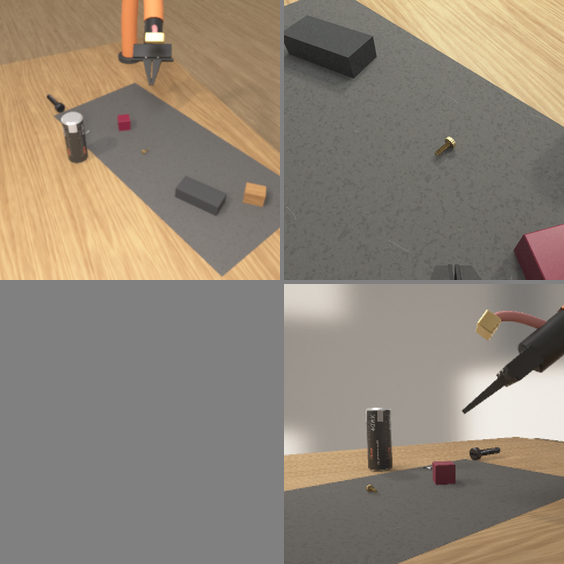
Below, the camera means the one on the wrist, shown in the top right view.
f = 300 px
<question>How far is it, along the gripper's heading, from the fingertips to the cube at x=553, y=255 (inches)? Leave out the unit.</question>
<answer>3.2</answer>
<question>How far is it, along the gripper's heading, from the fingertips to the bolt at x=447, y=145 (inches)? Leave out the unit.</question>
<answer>7.3</answer>
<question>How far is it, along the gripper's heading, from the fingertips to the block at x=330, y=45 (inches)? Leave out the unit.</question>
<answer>11.0</answer>
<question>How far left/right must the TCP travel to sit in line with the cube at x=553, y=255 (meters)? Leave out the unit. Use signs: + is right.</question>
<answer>+0.075</answer>
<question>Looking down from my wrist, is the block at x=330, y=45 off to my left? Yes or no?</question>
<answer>yes</answer>
